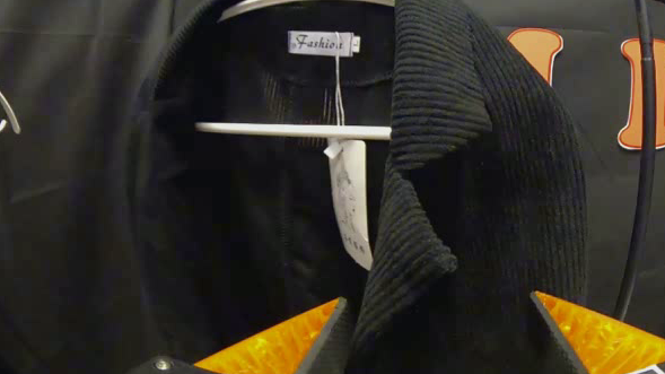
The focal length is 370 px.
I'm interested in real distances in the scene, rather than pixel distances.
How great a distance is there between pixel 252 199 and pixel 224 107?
0.089 metres

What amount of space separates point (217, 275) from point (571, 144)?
12.17 inches

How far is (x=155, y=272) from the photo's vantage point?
0.981 ft

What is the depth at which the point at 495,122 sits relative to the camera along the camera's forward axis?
0.143m

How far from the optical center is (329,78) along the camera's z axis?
241mm

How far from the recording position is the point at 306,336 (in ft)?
0.404

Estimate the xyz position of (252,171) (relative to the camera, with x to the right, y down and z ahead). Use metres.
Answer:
(-0.068, -0.013, 0.297)

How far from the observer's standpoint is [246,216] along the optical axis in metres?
0.314

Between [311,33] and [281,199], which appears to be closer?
[311,33]

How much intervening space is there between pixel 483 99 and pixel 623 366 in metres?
0.130

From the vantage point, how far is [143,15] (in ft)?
3.143

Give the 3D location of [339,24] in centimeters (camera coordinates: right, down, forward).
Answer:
(-0.1, -12.3, 22.1)

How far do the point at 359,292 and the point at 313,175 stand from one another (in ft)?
0.406

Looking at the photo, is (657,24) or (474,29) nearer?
(474,29)

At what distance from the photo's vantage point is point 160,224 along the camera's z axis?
284mm

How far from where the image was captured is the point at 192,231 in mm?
297

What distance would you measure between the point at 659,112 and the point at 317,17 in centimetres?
89.6

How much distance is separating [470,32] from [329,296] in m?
0.267

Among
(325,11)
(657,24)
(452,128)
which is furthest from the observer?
(657,24)

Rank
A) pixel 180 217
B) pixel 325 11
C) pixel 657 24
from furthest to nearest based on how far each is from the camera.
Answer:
pixel 657 24
pixel 180 217
pixel 325 11

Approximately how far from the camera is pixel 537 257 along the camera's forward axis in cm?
15.2

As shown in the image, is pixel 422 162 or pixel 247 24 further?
pixel 247 24

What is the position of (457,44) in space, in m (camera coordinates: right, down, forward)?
(0.054, -0.072, 0.141)
